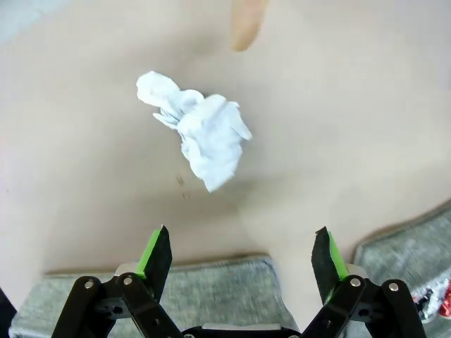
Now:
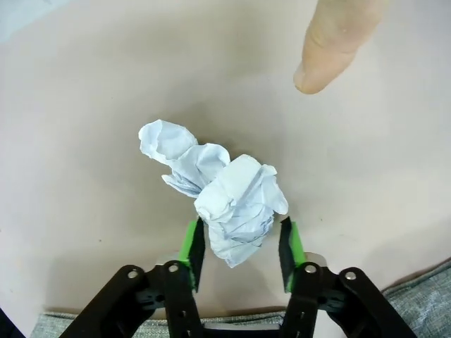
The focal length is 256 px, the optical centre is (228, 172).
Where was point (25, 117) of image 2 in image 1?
[41, 84]
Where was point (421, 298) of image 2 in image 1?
[398, 245]
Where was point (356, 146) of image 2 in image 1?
[308, 94]
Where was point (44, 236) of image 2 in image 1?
[47, 190]
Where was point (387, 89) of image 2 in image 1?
[330, 49]
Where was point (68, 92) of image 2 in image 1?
[80, 61]
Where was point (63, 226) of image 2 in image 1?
[67, 177]
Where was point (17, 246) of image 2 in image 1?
[22, 205]
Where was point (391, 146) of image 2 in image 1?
[340, 95]
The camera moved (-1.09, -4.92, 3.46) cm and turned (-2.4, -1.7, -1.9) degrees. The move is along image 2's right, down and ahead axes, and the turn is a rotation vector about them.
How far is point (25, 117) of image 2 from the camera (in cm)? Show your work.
Match in image 1: (41, 84)
Lens distortion: too large to triangulate
Depth ≈ 13.2 cm
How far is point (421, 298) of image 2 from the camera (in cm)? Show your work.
Match in image 1: (398, 245)
Lens distortion: too large to triangulate
Depth ≈ 17.0 cm
